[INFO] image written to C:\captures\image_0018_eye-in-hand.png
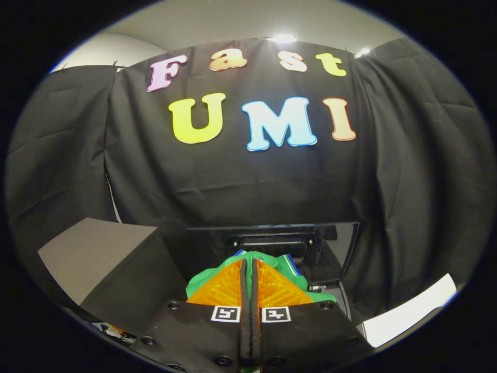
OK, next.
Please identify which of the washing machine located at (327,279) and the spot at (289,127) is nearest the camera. the washing machine located at (327,279)
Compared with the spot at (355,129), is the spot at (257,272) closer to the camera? yes
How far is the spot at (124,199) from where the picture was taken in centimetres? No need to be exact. about 83 cm
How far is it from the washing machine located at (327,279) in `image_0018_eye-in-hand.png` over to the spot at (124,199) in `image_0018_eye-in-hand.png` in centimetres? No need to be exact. about 110 cm
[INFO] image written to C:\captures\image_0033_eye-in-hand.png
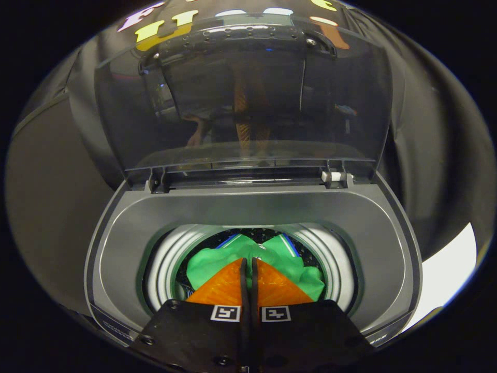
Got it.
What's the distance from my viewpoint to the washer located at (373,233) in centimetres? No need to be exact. about 16 cm
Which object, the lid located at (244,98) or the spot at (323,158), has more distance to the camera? the spot at (323,158)
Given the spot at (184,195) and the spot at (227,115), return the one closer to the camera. the spot at (227,115)
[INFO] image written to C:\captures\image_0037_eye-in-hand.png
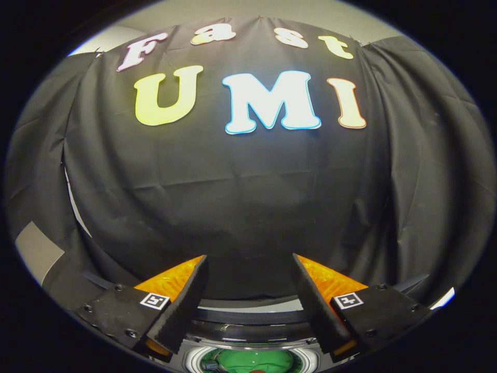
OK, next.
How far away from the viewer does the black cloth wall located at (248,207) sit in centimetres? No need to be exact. about 65 cm
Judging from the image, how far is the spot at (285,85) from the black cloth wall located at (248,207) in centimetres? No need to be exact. about 56 cm
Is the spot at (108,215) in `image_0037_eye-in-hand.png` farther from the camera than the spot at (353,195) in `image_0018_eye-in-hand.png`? no
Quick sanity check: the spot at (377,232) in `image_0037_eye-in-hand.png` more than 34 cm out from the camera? yes
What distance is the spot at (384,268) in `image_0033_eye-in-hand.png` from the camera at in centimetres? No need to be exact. about 12 cm
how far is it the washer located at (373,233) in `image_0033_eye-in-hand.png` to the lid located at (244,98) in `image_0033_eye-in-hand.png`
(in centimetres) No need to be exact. about 22 cm
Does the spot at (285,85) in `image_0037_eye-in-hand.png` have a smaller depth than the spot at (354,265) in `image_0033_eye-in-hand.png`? no
